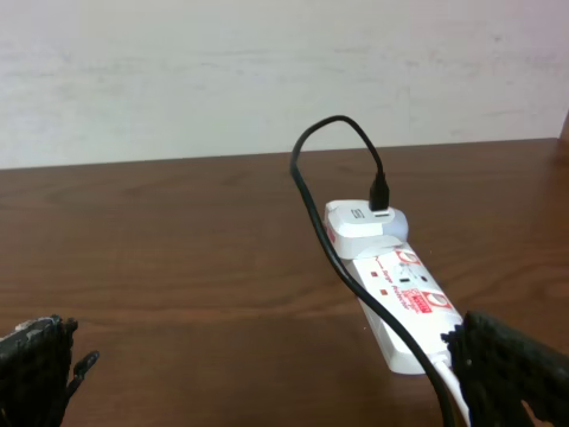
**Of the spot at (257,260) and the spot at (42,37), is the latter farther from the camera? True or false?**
True.

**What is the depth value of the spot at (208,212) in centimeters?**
Roughly 46.4 cm.

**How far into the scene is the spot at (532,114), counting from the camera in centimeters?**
Roughly 65.9 cm.

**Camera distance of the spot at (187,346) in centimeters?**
Roughly 29.5 cm.

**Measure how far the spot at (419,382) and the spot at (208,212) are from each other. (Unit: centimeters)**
Roughly 29.1 cm.

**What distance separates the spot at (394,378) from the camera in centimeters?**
Roughly 27.7 cm.

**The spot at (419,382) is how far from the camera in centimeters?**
Roughly 27.6 cm.

